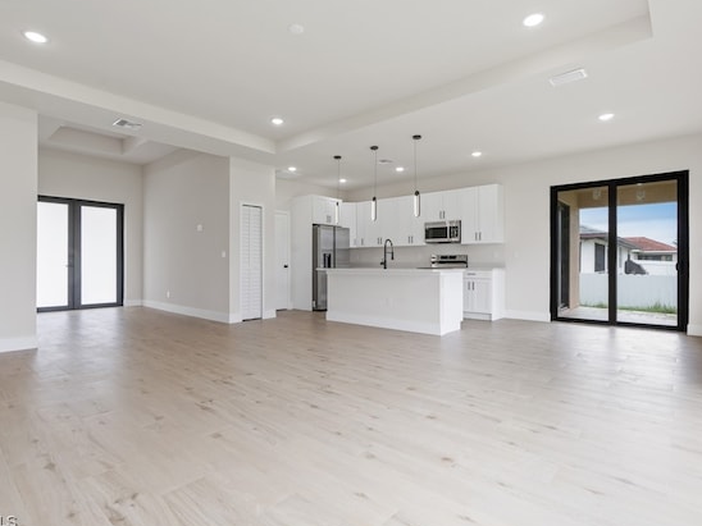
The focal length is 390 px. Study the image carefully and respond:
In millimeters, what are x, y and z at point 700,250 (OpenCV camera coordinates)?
(4784, -175, 5543)

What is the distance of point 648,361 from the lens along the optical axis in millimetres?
4075

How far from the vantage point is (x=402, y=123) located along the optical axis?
16.4 feet

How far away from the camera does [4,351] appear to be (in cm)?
427

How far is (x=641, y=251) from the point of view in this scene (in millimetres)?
6125

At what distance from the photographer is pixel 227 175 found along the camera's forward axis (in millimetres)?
6602

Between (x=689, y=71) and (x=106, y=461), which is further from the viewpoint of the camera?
(x=689, y=71)

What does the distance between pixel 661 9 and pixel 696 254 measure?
411 centimetres

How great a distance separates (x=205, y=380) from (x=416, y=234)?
5678 millimetres

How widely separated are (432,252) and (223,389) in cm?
599

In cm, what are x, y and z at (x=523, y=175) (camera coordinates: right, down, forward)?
(307, -155, 710)

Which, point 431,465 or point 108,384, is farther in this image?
point 108,384

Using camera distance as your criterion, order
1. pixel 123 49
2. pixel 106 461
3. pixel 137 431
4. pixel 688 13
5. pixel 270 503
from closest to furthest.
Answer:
pixel 270 503 < pixel 106 461 < pixel 137 431 < pixel 688 13 < pixel 123 49

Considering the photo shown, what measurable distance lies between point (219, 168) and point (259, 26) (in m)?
3.87

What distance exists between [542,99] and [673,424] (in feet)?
10.8

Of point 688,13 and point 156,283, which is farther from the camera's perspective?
point 156,283

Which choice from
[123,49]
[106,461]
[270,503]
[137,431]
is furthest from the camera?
[123,49]

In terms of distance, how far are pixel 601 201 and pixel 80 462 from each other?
24.1 feet

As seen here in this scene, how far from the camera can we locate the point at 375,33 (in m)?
3.34

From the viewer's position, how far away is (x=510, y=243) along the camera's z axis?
7.24 m

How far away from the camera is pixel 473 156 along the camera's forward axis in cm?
667

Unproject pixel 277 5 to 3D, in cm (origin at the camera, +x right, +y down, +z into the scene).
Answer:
(-56, -196, 297)

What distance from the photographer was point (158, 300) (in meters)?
8.26
